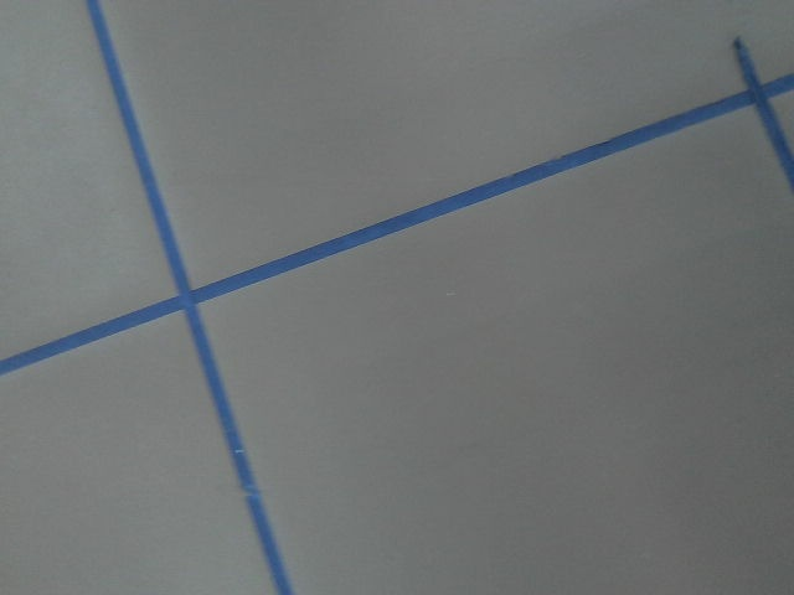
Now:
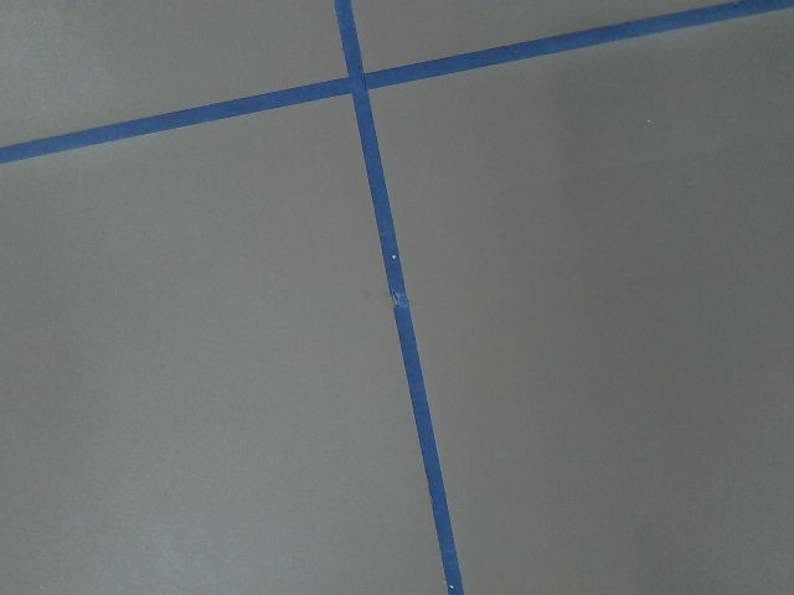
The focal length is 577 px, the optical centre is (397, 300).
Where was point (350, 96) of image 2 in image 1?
[182, 312]
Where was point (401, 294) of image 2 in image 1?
[251, 485]
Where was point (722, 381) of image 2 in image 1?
[574, 532]
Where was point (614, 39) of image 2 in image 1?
[407, 225]
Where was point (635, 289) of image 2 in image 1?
[469, 452]
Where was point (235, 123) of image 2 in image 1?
[89, 350]
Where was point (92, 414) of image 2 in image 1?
out of view
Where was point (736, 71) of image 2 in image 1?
[525, 234]
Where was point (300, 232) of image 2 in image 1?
[154, 439]
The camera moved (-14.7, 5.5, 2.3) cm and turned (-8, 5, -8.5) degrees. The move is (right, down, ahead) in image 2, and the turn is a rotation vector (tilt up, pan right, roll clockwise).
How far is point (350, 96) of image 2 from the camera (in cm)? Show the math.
Match in image 1: (182, 312)
Lens distortion: small
Corrected for the turn = (182, 312) rotated by (8, -5, 8.5) degrees = (127, 193)
Shift in x = 127 - 350 = -223 px
Pixels from centre = 127 - 397 = -270 px
Depth = (focal length * move right - pixels from centre * move ahead) / shift = (577 * (-14.7) - (-270) * 2.3) / (-223) = (-8481.9 - (-621)) / (-223) = -7860.9 / (-223) = 35.3 cm
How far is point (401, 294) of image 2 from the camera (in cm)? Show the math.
Match in image 1: (251, 485)
Lens distortion: small
Corrected for the turn = (251, 485) rotated by (8, -5, 8.5) degrees = (182, 377)
Shift in x = 182 - 401 = -219 px
Pixels from centre = 182 - 397 = -215 px
Depth = (focal length * move right - pixels from centre * move ahead) / shift = (577 * (-14.7) - (-215) * 2.3) / (-219) = (-8481.9 - (-494.5)) / (-219) = -7987.4 / (-219) = 36.5 cm
